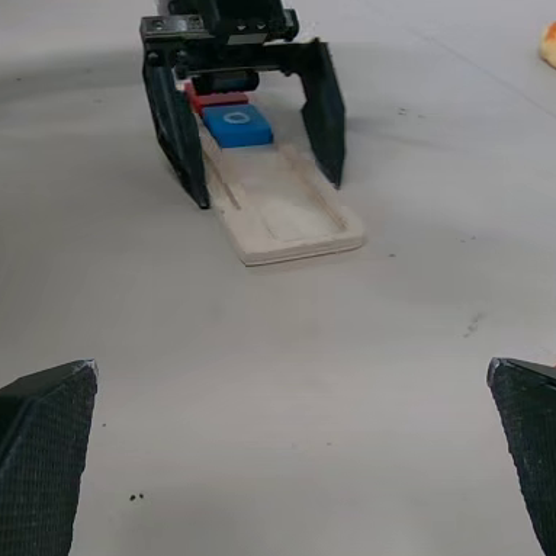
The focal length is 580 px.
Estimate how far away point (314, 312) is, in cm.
22.1
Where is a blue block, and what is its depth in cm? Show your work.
Position in the image: (237, 125)
Opposite edges: (208, 128), (269, 124)
Size in the image = √((269 - 208)² + (128 - 124)²) = 61 px
Physical size ≈ 3.3 cm
Depth = focal length × physical size / size in the image = 580 × 3.3 / 61 = 31.4 cm
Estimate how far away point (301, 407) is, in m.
0.188
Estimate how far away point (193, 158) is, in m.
0.264
